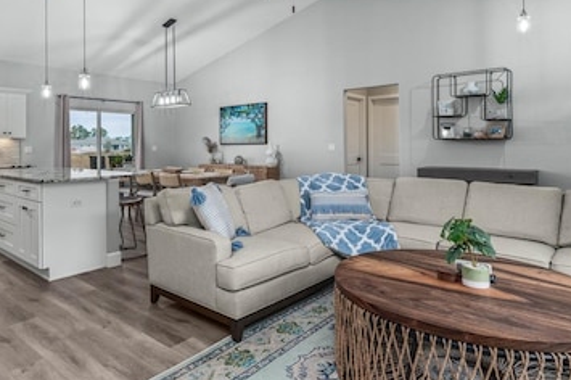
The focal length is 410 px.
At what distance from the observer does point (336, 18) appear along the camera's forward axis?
6369 mm

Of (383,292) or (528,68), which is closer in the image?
(383,292)

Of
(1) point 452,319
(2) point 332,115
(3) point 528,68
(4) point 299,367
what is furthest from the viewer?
(2) point 332,115

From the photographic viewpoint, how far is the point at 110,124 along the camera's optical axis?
797 cm

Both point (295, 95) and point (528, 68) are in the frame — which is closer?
point (528, 68)

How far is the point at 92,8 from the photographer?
202 inches

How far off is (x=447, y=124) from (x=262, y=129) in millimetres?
3218

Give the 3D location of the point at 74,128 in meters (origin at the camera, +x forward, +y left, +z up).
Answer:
(7.40, 4.09, 1.21)

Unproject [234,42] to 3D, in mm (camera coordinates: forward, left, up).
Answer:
(7543, 1026, 2880)

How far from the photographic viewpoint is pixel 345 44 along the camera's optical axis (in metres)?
6.34

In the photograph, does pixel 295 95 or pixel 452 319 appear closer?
pixel 452 319

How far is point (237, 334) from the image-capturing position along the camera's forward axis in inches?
106

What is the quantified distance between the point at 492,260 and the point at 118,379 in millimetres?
2311

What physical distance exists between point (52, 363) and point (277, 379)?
51.0 inches

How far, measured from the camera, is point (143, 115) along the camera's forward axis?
8385mm

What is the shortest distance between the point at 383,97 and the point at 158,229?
529cm

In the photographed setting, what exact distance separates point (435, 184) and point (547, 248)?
1.06m

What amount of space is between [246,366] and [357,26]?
531 cm

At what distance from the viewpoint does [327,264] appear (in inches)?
137

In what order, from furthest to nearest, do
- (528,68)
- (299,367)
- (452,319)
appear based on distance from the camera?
(528,68) > (299,367) > (452,319)

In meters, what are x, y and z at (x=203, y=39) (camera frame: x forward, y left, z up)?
(7.11, 1.54, 2.80)

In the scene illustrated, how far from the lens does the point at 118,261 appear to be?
4101 mm

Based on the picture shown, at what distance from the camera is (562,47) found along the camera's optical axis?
487 cm
